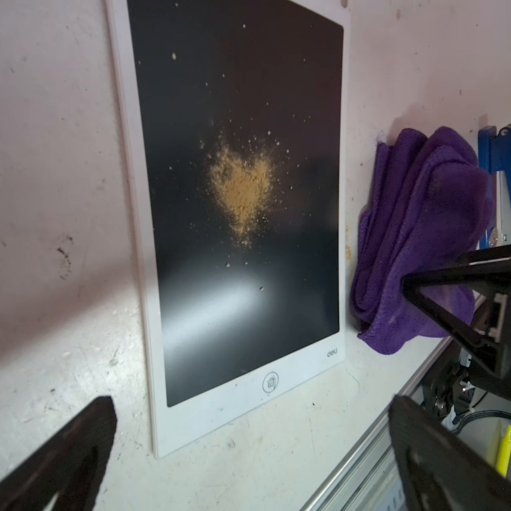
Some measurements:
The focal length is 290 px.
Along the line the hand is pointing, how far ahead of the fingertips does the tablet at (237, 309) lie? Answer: Around 79 mm
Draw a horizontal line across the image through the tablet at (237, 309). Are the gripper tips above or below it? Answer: Below
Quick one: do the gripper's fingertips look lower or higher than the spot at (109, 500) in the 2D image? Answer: Higher
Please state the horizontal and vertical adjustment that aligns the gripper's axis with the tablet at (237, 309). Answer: Left 6 mm and down 21 mm
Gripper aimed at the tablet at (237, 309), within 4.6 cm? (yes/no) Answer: Yes
